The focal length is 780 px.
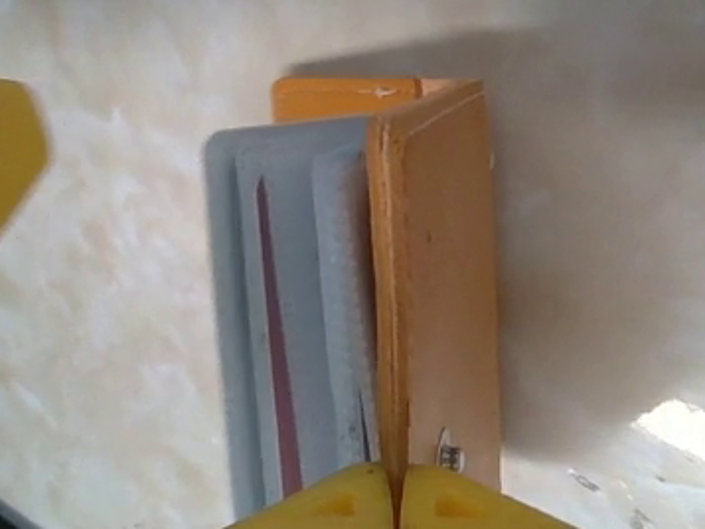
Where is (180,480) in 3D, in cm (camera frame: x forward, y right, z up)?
(27.5, -5.9, -7.4)

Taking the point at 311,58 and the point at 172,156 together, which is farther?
the point at 172,156

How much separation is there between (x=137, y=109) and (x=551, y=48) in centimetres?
13.9

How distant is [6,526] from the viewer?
348mm

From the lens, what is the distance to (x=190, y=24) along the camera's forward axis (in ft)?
0.751

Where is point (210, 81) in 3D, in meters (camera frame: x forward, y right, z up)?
(0.230, -0.042, 0.054)

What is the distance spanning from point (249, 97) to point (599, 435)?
0.130 meters

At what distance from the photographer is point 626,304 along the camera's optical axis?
6.81 inches

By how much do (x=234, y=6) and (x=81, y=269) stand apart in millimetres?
116

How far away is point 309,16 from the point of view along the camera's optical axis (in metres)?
0.205

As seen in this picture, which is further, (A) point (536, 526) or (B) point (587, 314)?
(B) point (587, 314)

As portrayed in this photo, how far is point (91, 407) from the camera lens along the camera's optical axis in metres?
0.296

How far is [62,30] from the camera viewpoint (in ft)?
0.860

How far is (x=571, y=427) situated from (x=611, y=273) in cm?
4.0

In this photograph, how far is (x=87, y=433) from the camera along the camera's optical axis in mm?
301

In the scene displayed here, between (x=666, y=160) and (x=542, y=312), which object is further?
(x=542, y=312)

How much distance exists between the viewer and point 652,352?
17.2 centimetres

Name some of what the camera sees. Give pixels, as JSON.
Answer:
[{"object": "grey-blue sleeves", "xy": [297, 304]}]
